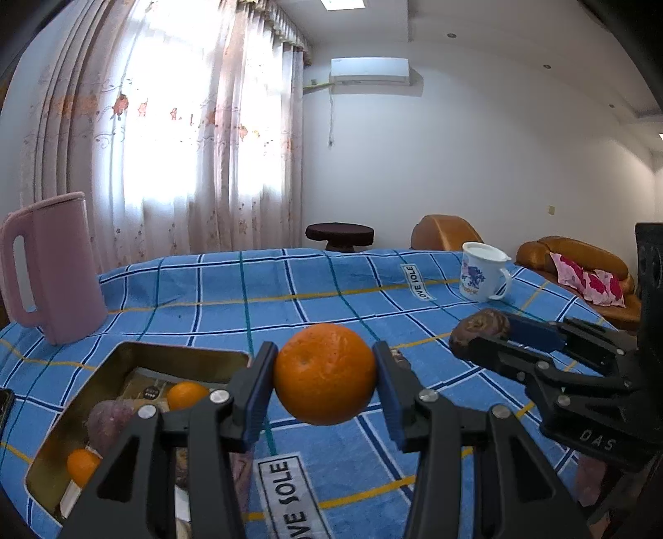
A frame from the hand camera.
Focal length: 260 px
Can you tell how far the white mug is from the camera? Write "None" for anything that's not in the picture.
Around 15.8 inches.
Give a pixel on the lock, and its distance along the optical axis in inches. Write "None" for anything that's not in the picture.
None
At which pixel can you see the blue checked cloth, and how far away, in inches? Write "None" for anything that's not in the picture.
(332, 299), 16.3 inches
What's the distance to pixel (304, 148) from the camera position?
Maybe 94.7 inches.
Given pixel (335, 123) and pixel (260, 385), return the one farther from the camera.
Pixel (335, 123) is the more distant one.
